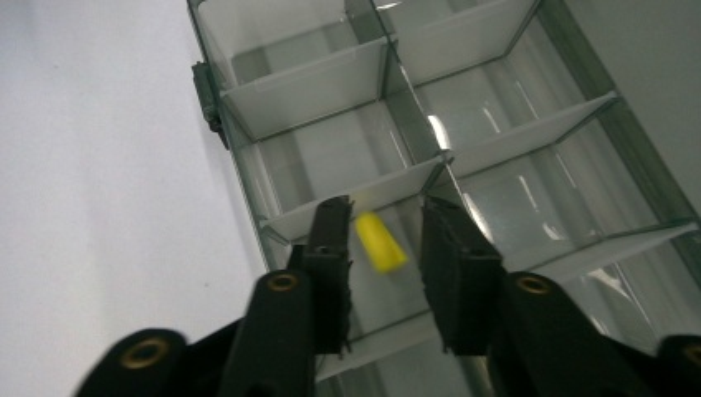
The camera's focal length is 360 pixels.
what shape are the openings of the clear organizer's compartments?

roughly rectangular

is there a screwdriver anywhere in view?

No, there's no screwdriver in view.

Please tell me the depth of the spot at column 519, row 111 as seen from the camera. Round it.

That's 16 cm.

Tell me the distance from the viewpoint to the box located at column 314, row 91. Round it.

14 cm or so.

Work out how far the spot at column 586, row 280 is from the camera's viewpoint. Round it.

Looks like 14 cm.

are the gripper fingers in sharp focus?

No, the gripper fingers look a bit soft and blurry.

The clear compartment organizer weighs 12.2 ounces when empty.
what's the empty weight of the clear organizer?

The clear organizer weighs 12.2 ounces empty.

